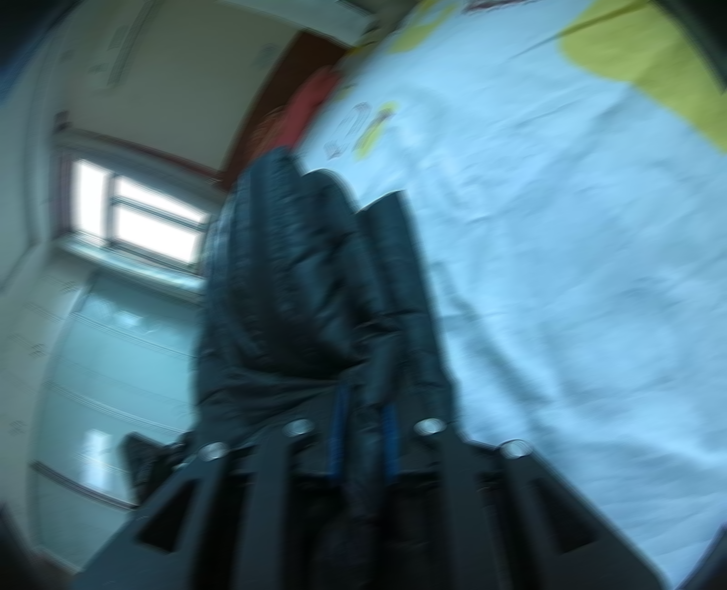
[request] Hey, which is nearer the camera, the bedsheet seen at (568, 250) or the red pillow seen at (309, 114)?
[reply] The nearer one is the bedsheet.
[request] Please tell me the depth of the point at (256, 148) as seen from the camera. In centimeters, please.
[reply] 125.0cm or so.
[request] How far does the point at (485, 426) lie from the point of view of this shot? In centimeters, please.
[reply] Looks like 10.2cm.
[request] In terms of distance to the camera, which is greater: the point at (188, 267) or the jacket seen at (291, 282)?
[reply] It's the point at (188, 267).
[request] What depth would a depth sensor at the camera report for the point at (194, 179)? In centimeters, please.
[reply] Maybe 159.3cm.
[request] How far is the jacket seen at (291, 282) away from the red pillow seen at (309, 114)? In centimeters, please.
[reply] About 125.7cm apart.
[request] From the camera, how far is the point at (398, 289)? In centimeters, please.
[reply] It's about 13.3cm away.
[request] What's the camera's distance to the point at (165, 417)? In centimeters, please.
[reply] Its depth is about 172.6cm.
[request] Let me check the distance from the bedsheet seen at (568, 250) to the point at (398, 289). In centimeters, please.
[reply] About 8.0cm apart.
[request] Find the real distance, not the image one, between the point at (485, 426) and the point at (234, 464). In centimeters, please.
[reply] My estimate is 9.5cm.
